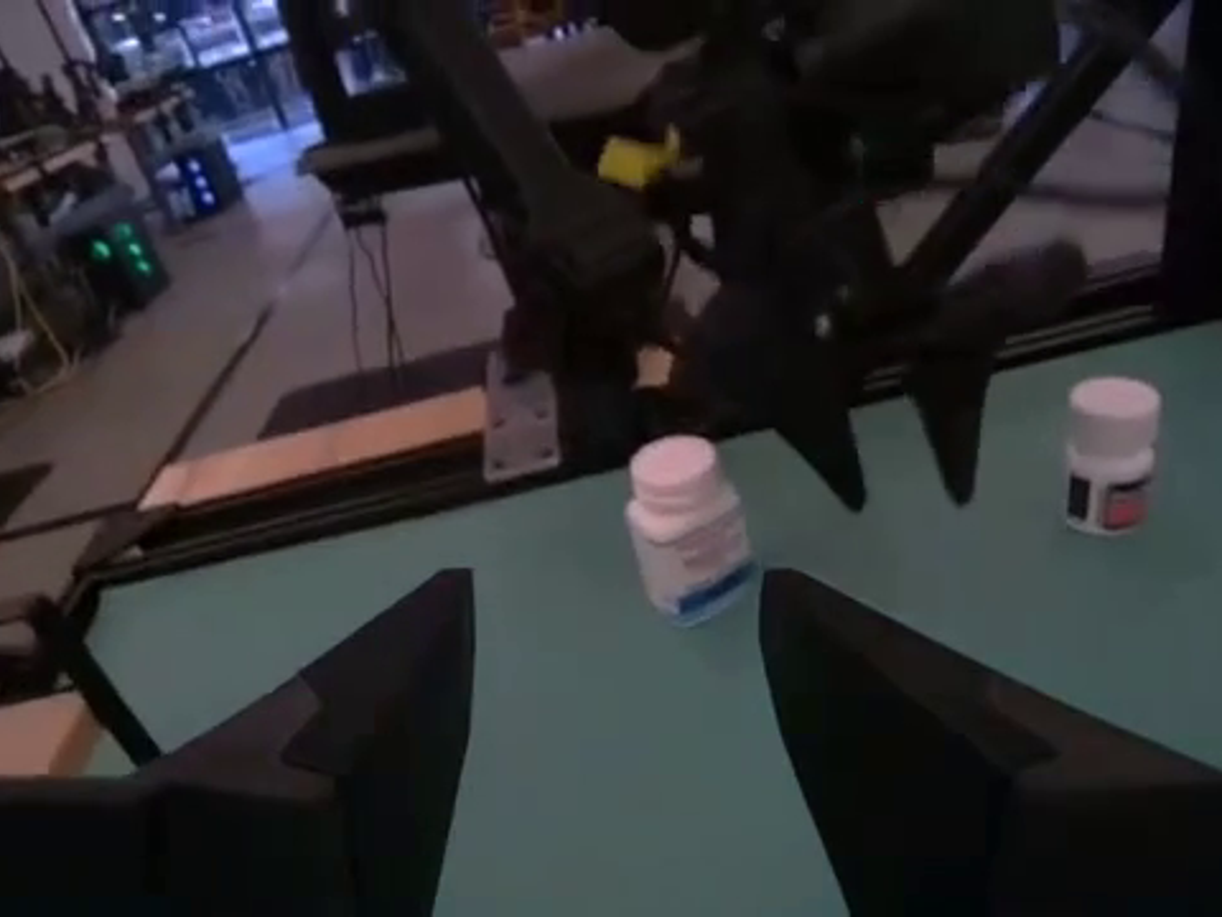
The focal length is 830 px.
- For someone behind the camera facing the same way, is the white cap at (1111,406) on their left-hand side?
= no
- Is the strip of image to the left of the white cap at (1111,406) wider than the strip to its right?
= yes
